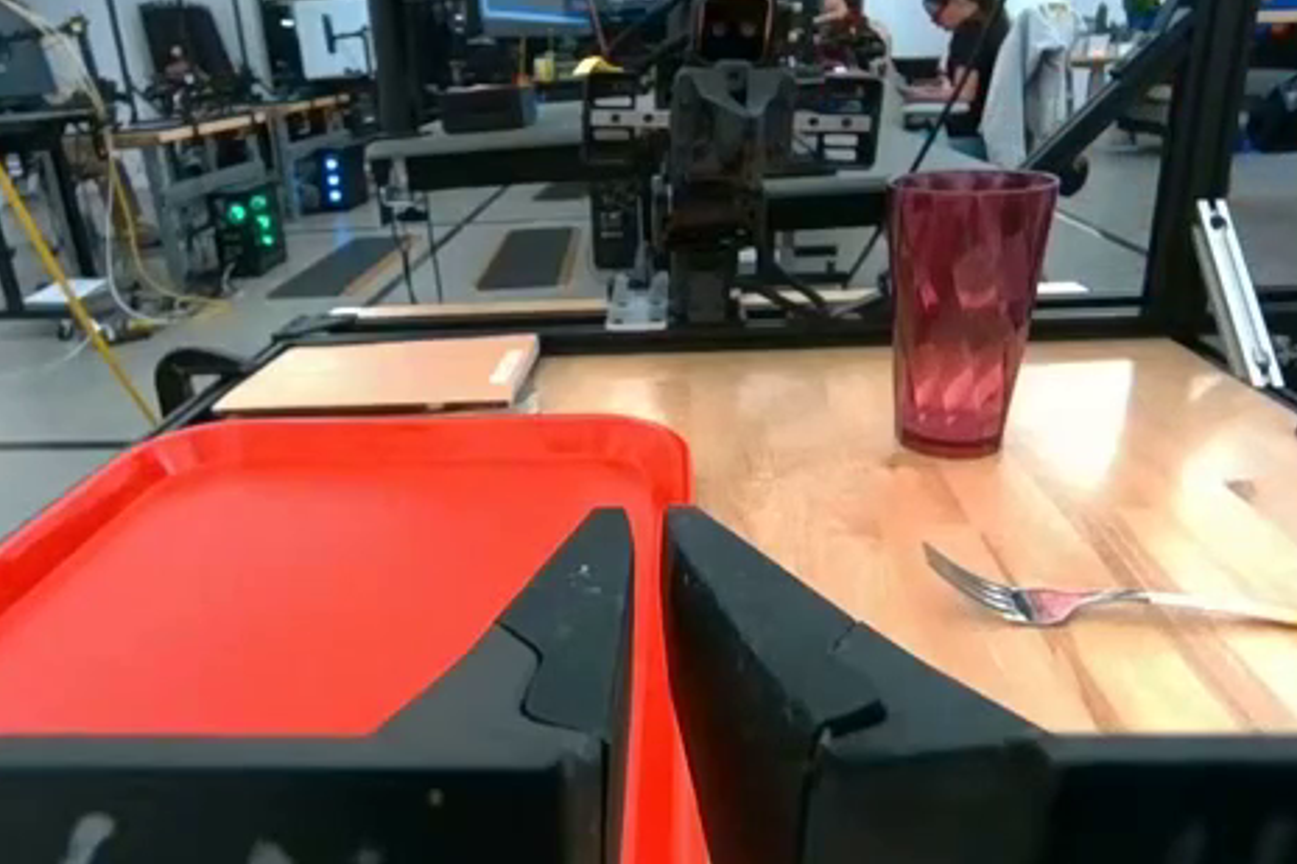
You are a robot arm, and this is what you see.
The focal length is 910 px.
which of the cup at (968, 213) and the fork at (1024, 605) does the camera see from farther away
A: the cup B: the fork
A
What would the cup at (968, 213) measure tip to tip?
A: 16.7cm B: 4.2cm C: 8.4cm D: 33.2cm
A
